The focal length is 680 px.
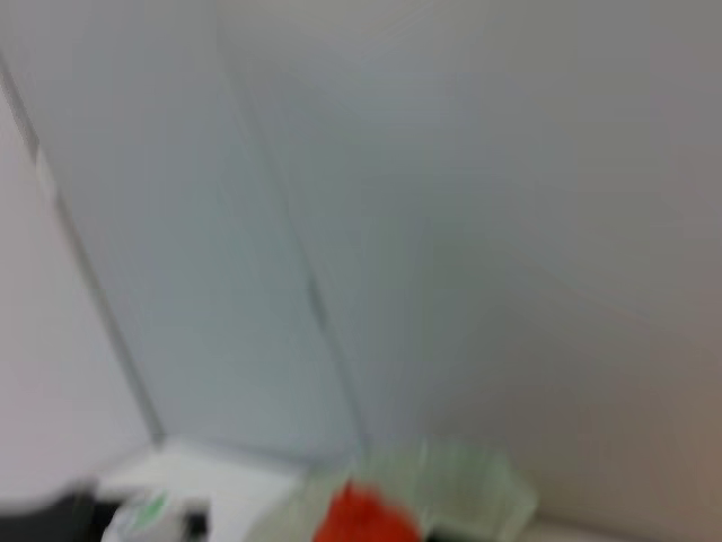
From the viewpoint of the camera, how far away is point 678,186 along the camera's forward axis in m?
0.43

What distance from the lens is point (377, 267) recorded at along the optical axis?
633 mm

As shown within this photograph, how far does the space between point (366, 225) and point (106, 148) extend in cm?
42.1

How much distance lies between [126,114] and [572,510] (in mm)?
640

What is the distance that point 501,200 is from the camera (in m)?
0.52

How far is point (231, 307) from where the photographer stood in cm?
81.5

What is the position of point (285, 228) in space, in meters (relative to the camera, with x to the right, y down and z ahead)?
(-0.085, -0.045, 0.699)

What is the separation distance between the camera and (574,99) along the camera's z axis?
459 mm

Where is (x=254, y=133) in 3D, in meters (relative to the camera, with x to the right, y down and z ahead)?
(-0.113, -0.138, 0.679)

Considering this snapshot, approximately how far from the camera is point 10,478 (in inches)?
36.51

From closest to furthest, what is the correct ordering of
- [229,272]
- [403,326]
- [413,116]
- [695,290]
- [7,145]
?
1. [695,290]
2. [413,116]
3. [403,326]
4. [229,272]
5. [7,145]

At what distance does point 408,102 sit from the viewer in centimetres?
54.6

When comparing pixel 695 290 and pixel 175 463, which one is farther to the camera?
pixel 175 463

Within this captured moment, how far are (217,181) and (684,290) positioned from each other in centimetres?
48.6

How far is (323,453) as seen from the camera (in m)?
0.80

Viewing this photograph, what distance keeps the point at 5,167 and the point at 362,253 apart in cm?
57.9

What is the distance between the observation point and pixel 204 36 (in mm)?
674

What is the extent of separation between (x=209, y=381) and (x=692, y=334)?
630mm

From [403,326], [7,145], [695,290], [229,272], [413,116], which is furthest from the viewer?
[7,145]

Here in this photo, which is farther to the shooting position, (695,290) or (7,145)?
(7,145)

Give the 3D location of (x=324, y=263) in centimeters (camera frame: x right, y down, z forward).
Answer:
(-4.4, -0.9, 68.1)

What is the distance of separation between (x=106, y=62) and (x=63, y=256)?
31.8 centimetres
